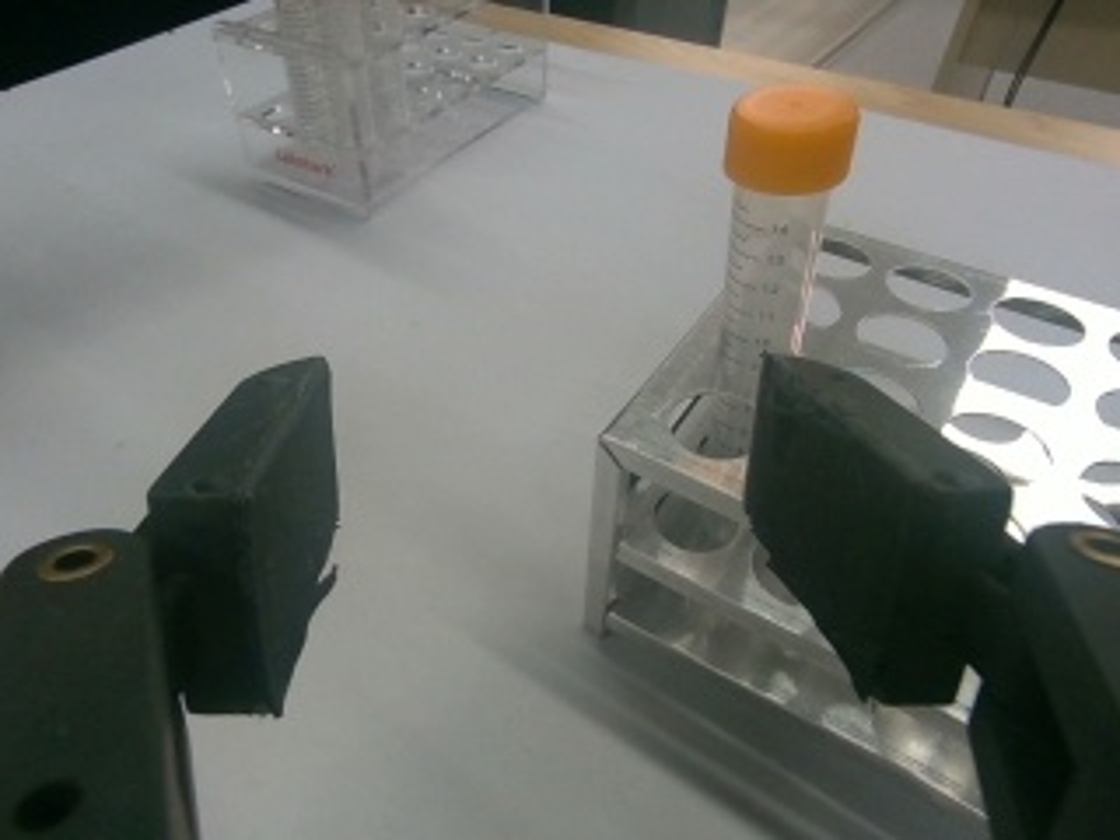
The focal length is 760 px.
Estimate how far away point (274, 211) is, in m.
0.36
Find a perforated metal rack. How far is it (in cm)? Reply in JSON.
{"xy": [1069, 390], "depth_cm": 15.8}
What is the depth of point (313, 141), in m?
0.34
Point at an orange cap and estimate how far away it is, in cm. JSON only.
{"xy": [796, 120], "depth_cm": 12.3}
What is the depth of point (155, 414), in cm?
26.5
